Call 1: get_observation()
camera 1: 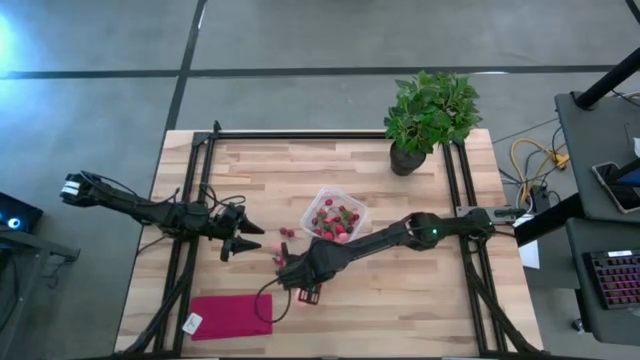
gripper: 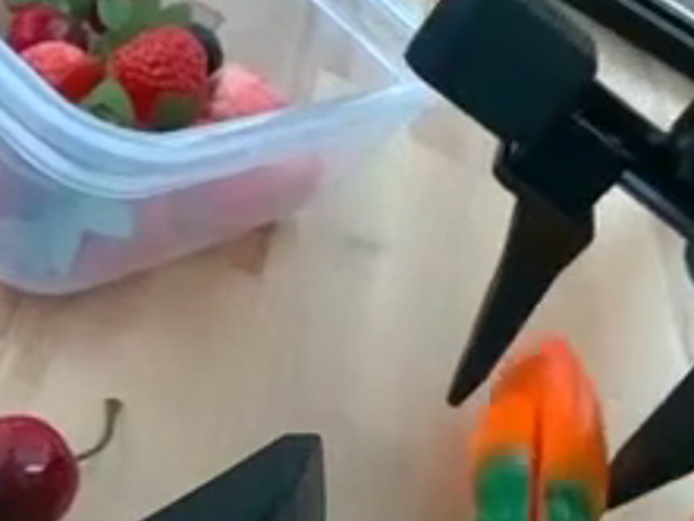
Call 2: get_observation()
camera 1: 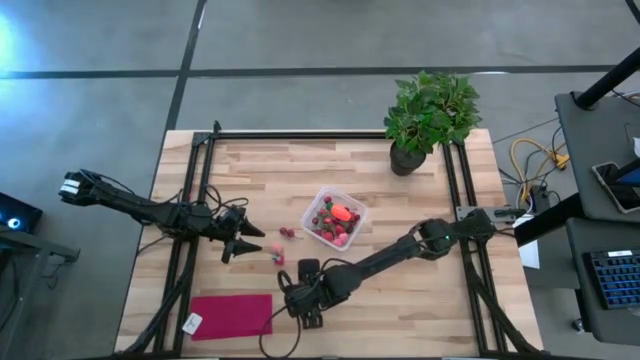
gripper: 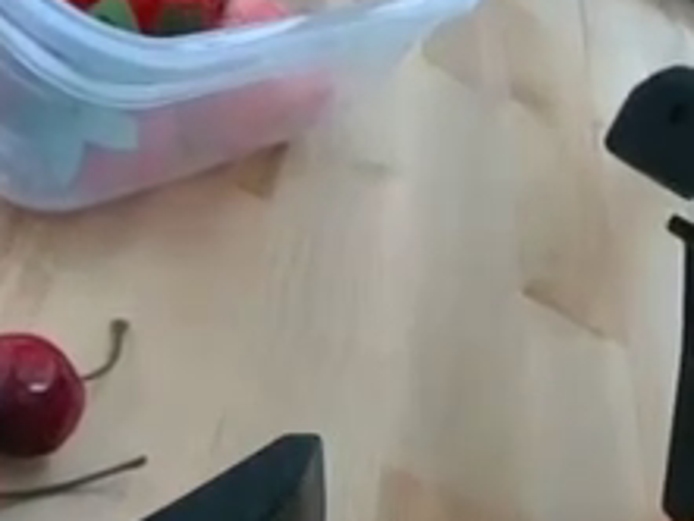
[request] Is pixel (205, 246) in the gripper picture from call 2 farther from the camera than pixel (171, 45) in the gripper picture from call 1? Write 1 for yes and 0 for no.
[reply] 0
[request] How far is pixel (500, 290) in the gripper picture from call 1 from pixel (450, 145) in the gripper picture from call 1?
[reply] 20.1cm
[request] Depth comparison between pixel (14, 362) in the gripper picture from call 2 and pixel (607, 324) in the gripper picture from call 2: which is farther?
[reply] Pixel (607, 324) in the gripper picture from call 2
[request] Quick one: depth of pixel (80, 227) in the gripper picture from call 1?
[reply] 25.0cm
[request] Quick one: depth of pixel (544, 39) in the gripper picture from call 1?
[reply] 23.4cm
